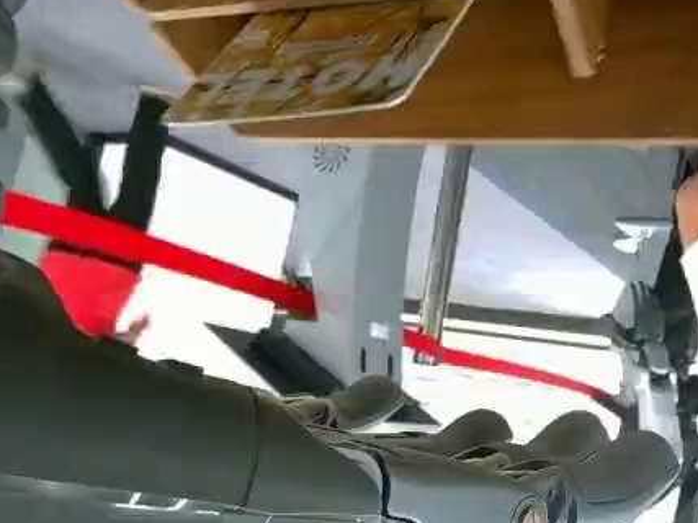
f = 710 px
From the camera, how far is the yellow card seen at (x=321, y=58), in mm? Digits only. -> 140
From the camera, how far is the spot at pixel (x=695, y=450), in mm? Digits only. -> 1762
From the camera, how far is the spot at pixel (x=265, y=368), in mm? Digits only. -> 1327
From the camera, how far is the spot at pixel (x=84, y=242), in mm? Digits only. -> 1121
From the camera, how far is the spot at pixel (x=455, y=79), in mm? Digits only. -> 161
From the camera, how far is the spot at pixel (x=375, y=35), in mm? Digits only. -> 136
